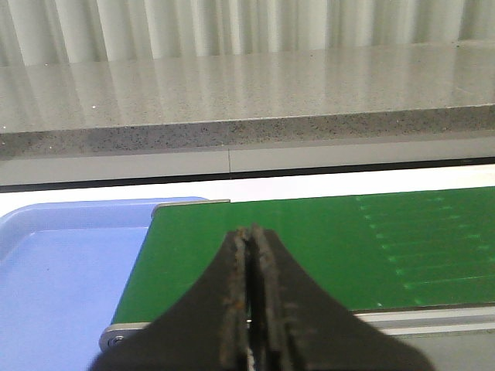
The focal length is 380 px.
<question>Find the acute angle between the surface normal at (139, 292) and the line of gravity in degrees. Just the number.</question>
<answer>6</answer>
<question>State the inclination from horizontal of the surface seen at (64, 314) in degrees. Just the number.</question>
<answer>6</answer>
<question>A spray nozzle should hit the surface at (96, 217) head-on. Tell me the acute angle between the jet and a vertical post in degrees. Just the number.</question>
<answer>86</answer>
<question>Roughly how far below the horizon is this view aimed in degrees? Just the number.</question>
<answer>24</answer>
